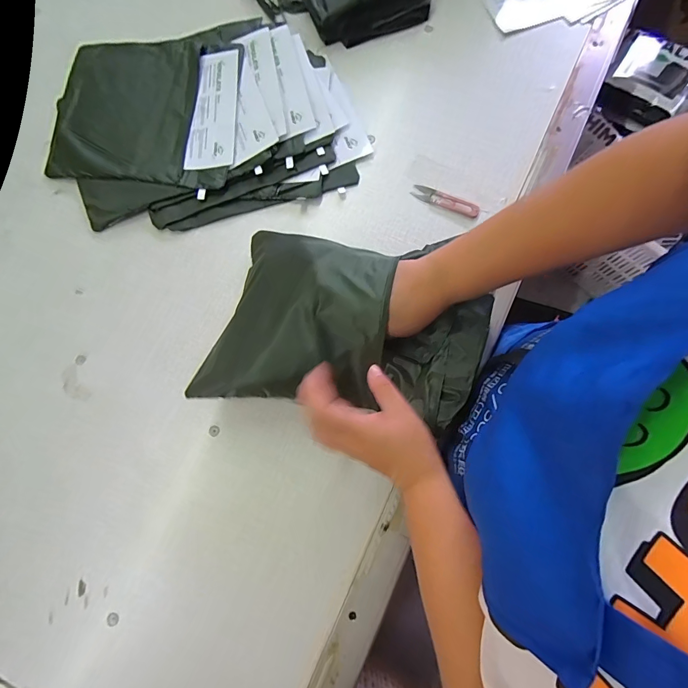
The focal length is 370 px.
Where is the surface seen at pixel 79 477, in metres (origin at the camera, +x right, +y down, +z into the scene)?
(-0.354, 0.178, 0.491)

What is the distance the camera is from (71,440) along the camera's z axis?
50.2cm

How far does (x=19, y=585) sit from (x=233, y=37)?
2.812 ft

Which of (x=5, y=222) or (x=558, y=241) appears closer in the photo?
(x=558, y=241)

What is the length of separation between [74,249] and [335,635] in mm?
644

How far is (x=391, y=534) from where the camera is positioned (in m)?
0.45

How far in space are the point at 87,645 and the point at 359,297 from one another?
0.52 meters

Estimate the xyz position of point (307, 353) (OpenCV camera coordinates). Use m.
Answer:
(-0.039, 0.011, 0.398)

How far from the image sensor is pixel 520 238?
32.5 cm

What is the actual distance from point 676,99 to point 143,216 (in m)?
1.55

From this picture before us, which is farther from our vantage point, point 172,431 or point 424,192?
point 424,192

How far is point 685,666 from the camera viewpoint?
0.12 m

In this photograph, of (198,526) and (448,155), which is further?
(448,155)

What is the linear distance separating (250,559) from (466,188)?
23.29 inches

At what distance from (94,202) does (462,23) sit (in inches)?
26.73

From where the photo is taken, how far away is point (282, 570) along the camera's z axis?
456 mm

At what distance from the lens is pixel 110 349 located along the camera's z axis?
0.52 metres

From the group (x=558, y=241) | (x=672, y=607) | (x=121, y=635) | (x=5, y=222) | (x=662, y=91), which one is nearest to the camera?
(x=672, y=607)

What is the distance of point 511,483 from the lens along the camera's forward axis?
0.20 meters

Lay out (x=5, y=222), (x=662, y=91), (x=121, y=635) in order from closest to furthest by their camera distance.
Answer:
(x=121, y=635) < (x=5, y=222) < (x=662, y=91)

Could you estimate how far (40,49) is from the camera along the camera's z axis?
65.2 cm

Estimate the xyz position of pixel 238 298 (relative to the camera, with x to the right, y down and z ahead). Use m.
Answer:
(-0.151, -0.065, 0.524)

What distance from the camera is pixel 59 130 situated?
595 millimetres
